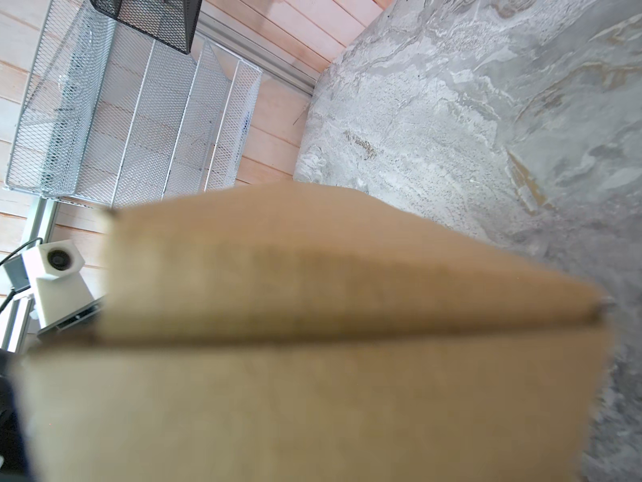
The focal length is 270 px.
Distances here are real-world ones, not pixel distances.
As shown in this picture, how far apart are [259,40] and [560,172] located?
2.102 ft

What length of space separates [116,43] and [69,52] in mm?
96

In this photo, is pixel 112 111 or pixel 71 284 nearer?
pixel 71 284

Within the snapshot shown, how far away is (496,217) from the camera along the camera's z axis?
198mm

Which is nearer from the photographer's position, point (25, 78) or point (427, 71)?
point (427, 71)

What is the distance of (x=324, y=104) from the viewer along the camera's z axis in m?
0.574

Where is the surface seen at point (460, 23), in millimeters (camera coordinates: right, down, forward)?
(145, -210, 272)

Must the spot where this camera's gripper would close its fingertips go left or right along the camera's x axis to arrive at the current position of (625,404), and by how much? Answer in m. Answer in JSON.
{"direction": "right", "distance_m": 0.143}

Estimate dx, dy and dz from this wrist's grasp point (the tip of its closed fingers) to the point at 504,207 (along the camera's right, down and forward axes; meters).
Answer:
(0.132, -0.073, 0.099)

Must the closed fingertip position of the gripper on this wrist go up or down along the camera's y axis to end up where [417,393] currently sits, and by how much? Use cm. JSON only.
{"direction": "up", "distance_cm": 2.2}

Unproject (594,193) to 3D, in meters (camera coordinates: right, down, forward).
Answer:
(0.158, -0.026, 0.150)

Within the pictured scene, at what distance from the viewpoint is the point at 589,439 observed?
0.441ft

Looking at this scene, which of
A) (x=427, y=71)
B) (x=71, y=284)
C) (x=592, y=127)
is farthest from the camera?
(x=427, y=71)

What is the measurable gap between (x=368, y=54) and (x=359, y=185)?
0.227m

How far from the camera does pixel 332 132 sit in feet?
1.656

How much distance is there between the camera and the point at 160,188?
1.846ft

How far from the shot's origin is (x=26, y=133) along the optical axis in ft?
1.426

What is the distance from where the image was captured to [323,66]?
2.029 ft

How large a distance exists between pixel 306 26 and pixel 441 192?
469mm

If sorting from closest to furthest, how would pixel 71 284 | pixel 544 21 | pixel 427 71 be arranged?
pixel 544 21 < pixel 71 284 < pixel 427 71

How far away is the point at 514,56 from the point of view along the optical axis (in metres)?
0.211

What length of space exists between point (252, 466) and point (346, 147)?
17.24 inches

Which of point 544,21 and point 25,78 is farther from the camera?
point 25,78

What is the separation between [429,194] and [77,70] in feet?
1.937

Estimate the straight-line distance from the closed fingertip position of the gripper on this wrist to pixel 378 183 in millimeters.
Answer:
282

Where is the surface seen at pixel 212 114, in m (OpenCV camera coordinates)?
(-0.232, -0.252, 0.580)

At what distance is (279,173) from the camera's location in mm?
688
